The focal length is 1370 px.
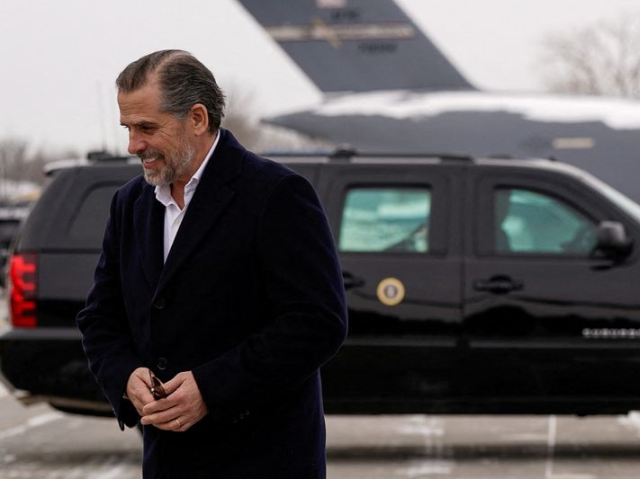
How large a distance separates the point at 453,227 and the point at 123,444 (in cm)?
258

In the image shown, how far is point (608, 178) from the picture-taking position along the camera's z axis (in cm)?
2191

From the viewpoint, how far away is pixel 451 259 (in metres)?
7.60

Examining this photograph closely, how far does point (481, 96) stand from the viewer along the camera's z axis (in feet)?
74.2

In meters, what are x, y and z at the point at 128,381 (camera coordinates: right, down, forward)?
(-0.43, 0.32, 3.06)

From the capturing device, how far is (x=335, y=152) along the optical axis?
316 inches

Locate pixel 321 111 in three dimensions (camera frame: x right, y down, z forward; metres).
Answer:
(0.03, -2.13, 22.81)

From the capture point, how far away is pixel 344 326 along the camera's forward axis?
3055 millimetres

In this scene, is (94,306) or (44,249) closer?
(94,306)

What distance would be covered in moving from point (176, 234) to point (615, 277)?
491cm

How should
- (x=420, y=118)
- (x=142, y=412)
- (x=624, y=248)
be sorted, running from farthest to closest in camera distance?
(x=420, y=118) > (x=624, y=248) > (x=142, y=412)

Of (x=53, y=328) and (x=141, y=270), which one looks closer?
(x=141, y=270)

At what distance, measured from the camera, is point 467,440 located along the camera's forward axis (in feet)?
28.2

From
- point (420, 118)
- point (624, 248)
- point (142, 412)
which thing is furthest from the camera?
point (420, 118)

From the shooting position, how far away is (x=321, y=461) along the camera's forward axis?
3170mm

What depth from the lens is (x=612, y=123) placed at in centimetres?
2175

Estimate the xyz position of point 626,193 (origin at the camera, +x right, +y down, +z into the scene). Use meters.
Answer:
(4.94, -0.74, 22.06)

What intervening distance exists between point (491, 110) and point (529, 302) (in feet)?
48.5

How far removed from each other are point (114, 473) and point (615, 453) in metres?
2.92

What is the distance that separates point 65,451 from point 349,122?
14629 millimetres

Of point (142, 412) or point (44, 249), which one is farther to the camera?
point (44, 249)

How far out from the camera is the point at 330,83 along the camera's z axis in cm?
2442

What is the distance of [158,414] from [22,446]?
587cm
